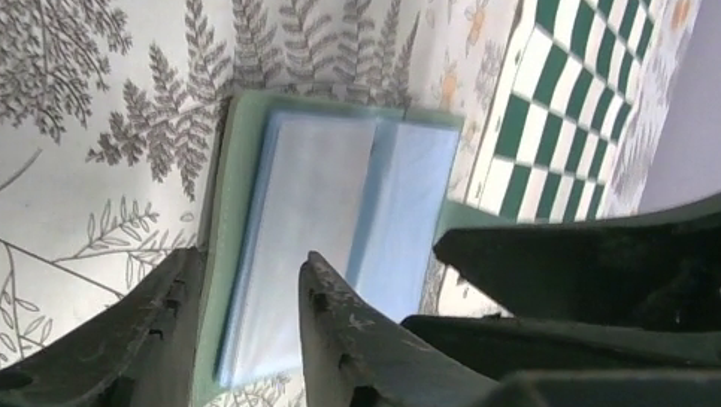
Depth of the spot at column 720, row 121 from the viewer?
79.5 centimeters

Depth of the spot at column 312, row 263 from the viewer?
13.2 centimeters

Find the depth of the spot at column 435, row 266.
34.9 centimeters

